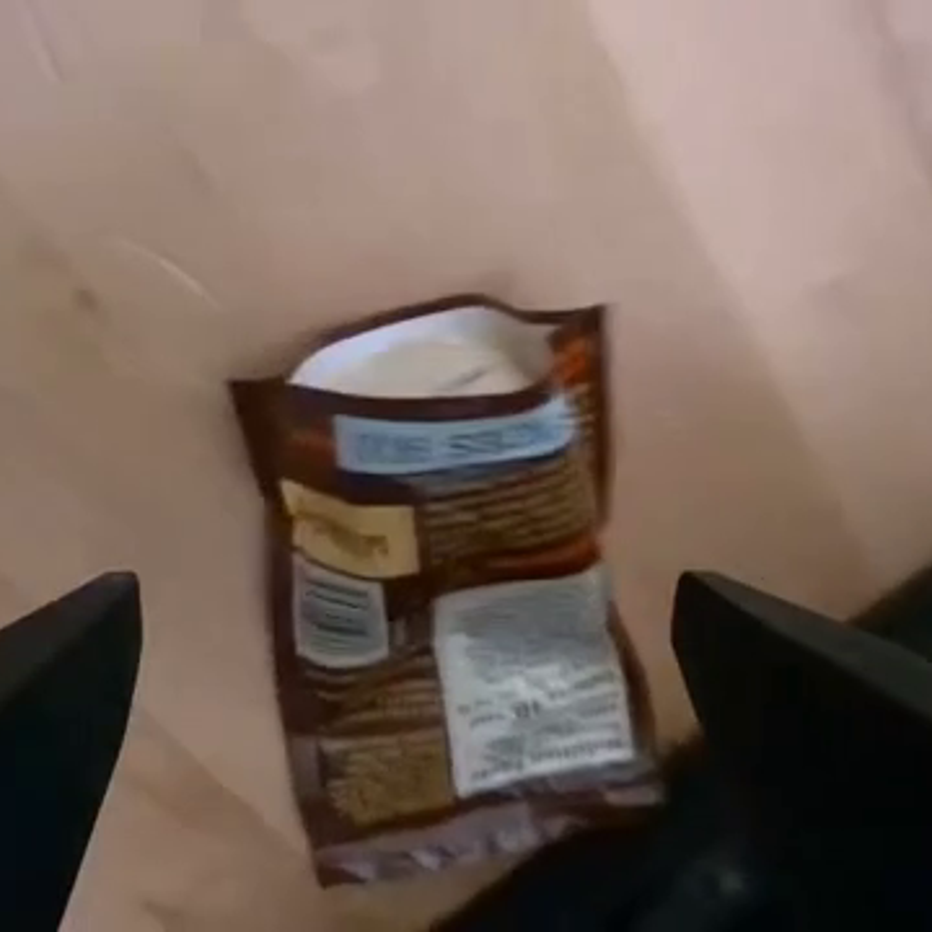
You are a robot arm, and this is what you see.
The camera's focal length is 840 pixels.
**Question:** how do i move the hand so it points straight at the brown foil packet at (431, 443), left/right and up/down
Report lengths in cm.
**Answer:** right: 0.4 cm / up: 0.9 cm

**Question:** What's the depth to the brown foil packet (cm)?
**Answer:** 14.4 cm

